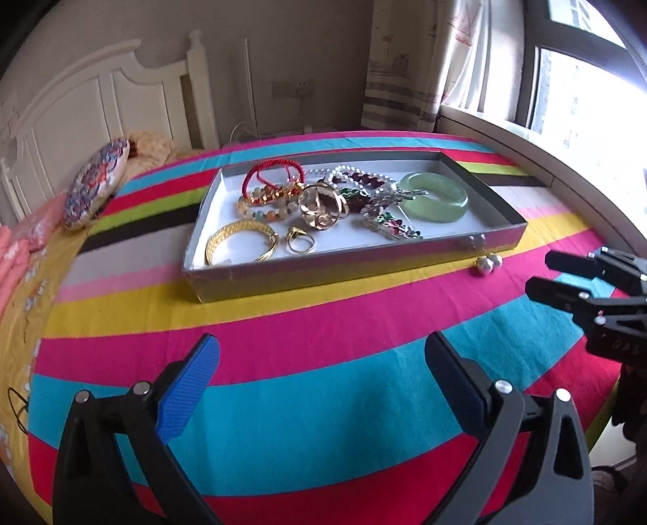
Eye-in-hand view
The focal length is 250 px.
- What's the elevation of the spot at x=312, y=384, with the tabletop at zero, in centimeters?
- Its height is 0.0 centimetres.
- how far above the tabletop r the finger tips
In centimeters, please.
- The tips are 1.6 centimetres up.
